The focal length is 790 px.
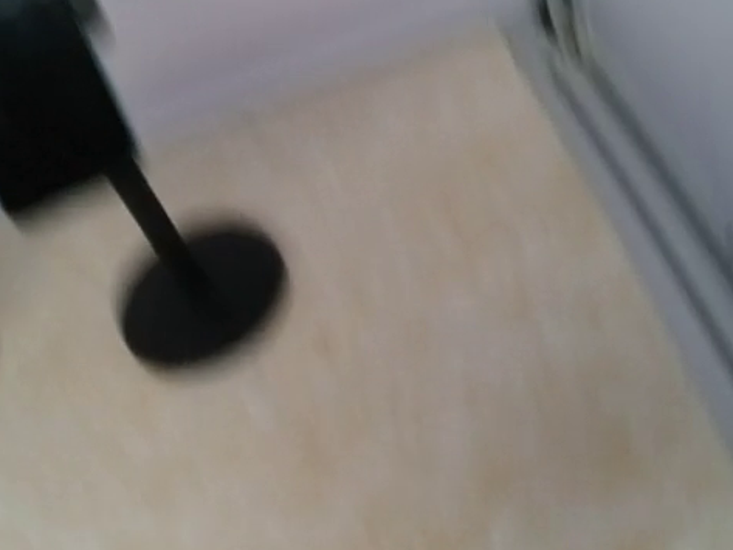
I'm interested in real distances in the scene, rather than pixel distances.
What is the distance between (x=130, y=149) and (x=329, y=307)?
6.39 inches

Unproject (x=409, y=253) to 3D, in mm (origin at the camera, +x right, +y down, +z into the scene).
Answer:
(26, -13, 467)

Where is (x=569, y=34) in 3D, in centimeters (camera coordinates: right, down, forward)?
(16.1, -18.9, 60.1)

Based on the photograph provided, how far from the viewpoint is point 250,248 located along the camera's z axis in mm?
491

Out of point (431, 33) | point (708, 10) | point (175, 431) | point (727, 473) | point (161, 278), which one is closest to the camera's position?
point (727, 473)

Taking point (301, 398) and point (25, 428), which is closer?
point (301, 398)

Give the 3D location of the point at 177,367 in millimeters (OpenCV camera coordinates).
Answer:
(-111, 55, 455)

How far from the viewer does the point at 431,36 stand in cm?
59.5

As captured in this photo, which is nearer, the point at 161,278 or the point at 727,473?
the point at 727,473

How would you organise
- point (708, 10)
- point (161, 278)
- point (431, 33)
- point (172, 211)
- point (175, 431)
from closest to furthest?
point (708, 10) → point (175, 431) → point (161, 278) → point (172, 211) → point (431, 33)

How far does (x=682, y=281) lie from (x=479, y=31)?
0.865 ft

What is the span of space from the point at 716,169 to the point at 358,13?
0.303m

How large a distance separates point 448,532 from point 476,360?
0.309ft

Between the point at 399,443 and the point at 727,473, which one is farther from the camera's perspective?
the point at 399,443

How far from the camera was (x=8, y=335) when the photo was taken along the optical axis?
1.672ft

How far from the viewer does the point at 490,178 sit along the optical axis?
48.7 cm

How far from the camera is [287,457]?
0.404 meters

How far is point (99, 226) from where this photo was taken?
553 millimetres

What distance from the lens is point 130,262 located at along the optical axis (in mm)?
522

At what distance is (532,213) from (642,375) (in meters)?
0.124

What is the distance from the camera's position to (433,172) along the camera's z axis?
0.502 meters

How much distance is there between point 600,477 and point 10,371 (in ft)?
1.210

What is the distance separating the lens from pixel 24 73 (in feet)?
1.024
